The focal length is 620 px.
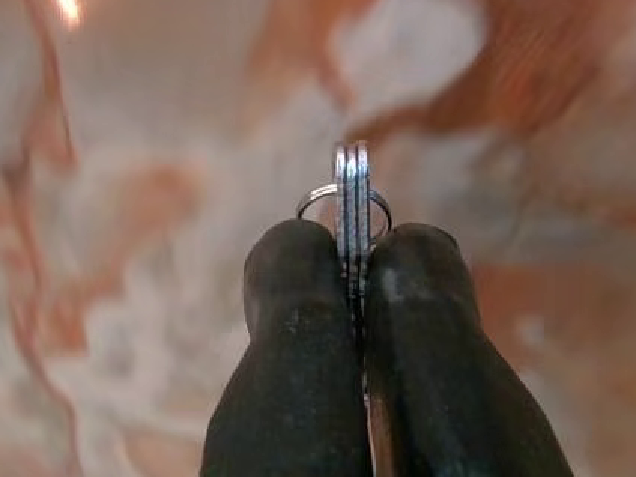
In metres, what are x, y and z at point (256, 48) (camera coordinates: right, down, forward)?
(-0.012, -0.036, 0.114)

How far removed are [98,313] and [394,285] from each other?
0.12 metres

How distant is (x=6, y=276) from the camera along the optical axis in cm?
17.4

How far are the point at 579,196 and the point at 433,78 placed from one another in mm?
38

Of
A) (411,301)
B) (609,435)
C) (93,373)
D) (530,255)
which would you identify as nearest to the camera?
(411,301)

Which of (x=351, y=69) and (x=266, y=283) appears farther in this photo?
(x=351, y=69)

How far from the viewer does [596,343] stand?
0.14 m

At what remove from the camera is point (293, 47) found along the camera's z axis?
11.2cm

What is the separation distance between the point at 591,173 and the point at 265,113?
0.07m

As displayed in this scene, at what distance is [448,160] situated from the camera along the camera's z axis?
0.394 feet

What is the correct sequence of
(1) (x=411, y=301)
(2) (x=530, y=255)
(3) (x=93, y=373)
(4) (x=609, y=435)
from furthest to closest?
(3) (x=93, y=373) > (4) (x=609, y=435) > (2) (x=530, y=255) > (1) (x=411, y=301)

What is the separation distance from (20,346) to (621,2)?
0.19 m

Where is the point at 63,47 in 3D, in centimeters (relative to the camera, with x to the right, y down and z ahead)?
(-5.2, -3.9, 12.1)

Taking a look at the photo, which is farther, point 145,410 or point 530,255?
point 145,410

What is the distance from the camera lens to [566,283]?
135mm

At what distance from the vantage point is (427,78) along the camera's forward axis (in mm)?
110

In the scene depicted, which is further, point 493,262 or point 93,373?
point 93,373

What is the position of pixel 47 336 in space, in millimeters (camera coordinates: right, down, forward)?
(-86, 31, 190)

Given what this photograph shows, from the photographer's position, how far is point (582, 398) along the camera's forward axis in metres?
0.16

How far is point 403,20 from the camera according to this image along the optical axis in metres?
0.10

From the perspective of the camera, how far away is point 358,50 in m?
0.11

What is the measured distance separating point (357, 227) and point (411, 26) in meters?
0.04

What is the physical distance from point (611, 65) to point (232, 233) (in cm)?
8.7
